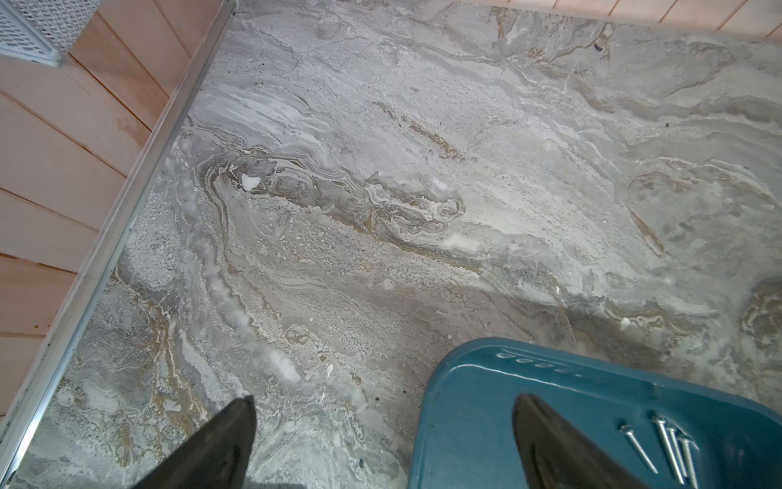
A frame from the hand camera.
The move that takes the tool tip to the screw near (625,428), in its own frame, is 0.194 metres right, 0.131 metres down and 0.073 metres forward.
